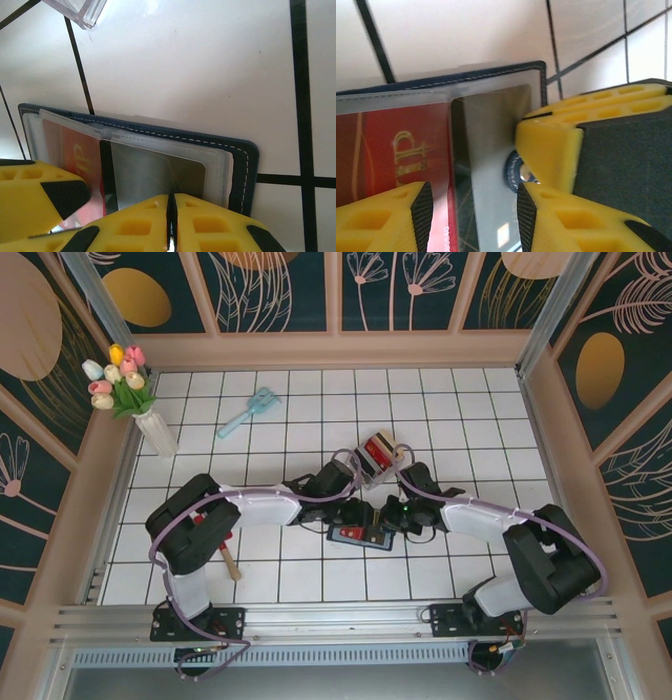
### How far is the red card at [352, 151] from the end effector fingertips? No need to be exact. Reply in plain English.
roughly 46 millimeters

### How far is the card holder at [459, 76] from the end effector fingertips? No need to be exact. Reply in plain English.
roughly 48 millimeters

